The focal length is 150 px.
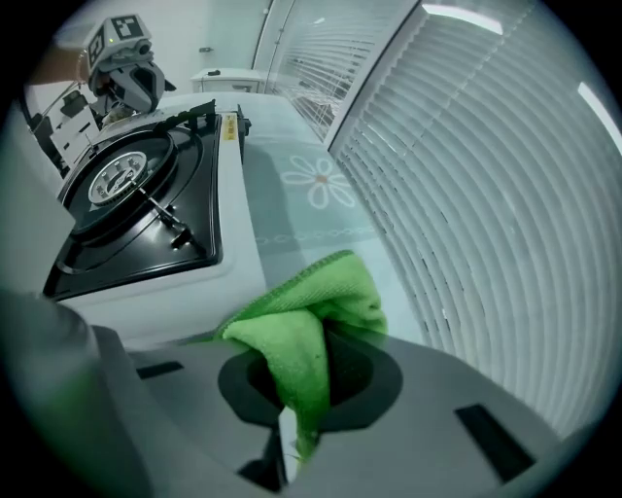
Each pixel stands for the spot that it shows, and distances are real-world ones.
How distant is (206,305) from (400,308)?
259 millimetres

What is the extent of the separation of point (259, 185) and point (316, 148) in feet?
0.667

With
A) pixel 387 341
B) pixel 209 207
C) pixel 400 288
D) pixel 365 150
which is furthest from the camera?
pixel 365 150

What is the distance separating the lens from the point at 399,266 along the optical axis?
24.4 centimetres

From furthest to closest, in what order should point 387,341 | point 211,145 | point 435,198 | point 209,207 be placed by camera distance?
point 435,198 → point 211,145 → point 209,207 → point 387,341

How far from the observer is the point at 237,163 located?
11.1 cm

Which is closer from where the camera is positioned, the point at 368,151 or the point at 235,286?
the point at 235,286

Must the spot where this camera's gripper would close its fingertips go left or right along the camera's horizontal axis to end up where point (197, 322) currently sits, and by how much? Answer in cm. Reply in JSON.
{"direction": "left", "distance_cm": 5.8}

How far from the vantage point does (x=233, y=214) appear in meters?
0.093

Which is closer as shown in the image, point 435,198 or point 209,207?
point 209,207

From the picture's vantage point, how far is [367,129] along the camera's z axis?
24.8 centimetres

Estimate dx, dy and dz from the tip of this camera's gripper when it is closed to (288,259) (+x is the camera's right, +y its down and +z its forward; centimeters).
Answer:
(-2.5, -4.0, 7.8)

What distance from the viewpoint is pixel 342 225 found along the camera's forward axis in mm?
240

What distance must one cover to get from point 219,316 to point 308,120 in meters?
0.558

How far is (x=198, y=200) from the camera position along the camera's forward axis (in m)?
0.085

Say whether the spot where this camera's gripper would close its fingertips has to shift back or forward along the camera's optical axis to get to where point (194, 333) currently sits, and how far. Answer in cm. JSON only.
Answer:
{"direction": "back", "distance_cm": 4.2}

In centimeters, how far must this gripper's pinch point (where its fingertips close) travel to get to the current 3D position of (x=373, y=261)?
16.8

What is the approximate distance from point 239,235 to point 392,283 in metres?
0.238

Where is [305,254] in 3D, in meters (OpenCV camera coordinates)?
(-0.010, 0.007, 0.196)

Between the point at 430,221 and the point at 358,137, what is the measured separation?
239 mm

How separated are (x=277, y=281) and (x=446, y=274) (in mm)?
239

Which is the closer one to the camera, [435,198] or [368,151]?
[435,198]

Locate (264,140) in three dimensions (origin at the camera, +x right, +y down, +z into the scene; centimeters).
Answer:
(-10.6, -23.9, 27.2)

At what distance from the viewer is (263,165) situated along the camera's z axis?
9.37 inches

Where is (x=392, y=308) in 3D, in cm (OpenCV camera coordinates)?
(12.4, 9.4, 20.6)

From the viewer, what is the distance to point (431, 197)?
0.177m

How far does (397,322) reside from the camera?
20.0 centimetres
